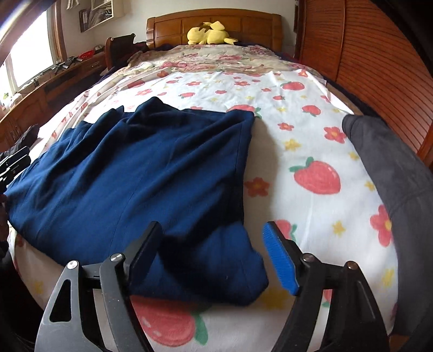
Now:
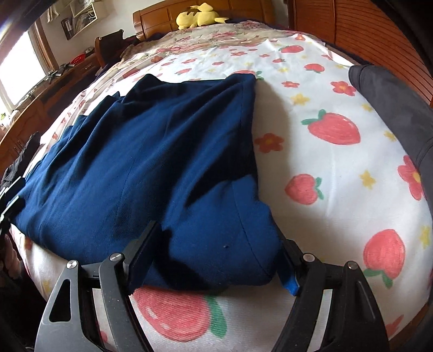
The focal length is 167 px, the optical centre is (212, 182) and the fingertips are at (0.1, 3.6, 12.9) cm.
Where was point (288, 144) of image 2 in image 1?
[273, 190]
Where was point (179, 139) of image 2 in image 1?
[178, 174]
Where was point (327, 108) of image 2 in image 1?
[315, 156]
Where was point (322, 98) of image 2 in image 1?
[312, 145]
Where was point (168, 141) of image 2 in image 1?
[168, 174]
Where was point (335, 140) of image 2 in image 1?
[316, 190]
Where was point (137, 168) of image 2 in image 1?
[138, 196]
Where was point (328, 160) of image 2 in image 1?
[307, 208]
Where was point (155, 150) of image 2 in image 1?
[156, 181]
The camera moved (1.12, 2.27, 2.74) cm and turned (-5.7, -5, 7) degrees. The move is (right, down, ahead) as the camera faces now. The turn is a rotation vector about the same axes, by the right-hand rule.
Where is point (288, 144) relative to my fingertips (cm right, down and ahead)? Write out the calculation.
In image 1: (273, 190)
Lens distortion: too large to triangulate
Depth ≈ 17.2 cm
Right of the camera ≈ 8.5 cm
Down from the camera ≈ -4.3 cm
From the fingertips = (right, down, depth) - fingertips = (8.5, -4.3, 17.2) - (0.1, 3.6, 12.9) = (8.4, -7.9, 4.3) cm
Between the fingers? no
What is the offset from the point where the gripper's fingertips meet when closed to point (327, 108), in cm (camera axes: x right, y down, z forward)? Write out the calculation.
In image 1: (315, 156)
Lens distortion: too large to triangulate
Depth ≈ 19.0 cm
Right of the camera ≈ 17.2 cm
Down from the camera ≈ -11.1 cm
From the fingertips = (right, down, depth) - fingertips = (17.2, -11.1, 19.0) - (0.1, 3.6, 12.9) = (17.1, -14.7, 6.1) cm
Between the fingers? no
